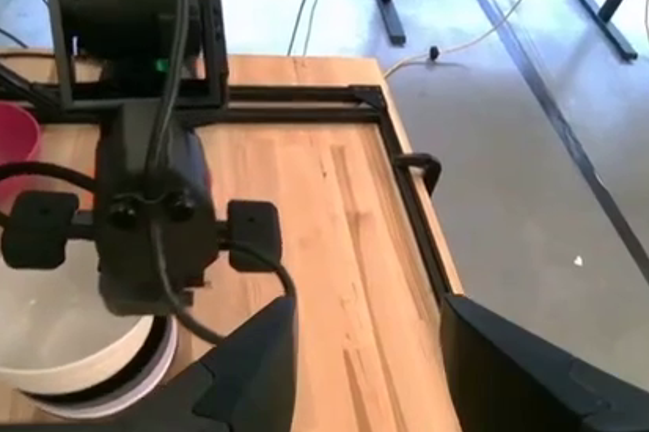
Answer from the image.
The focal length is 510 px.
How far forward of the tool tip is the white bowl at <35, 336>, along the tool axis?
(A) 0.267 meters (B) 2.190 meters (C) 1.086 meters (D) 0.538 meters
A
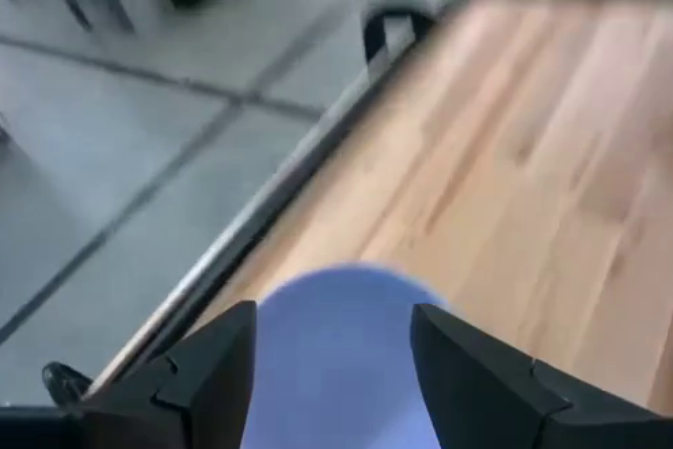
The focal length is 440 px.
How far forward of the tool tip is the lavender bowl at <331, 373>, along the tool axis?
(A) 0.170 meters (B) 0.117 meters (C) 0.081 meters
A
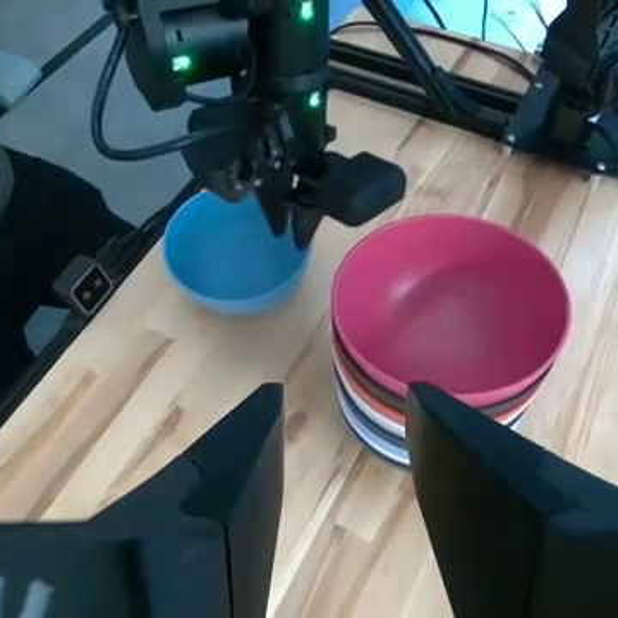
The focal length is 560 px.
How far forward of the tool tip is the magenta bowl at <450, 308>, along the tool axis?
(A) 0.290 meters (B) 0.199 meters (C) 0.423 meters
A
